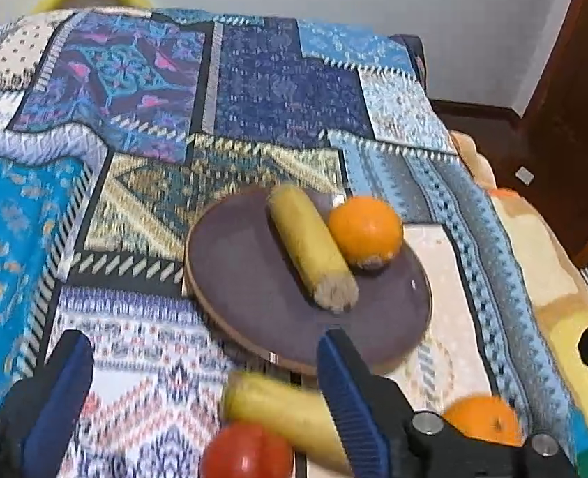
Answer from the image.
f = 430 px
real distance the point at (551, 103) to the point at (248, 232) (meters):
2.158
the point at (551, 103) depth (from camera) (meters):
1.849
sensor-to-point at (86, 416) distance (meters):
0.217
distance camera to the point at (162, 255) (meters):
0.309
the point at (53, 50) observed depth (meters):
0.406
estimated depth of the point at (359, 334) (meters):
0.299
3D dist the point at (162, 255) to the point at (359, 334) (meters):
0.155
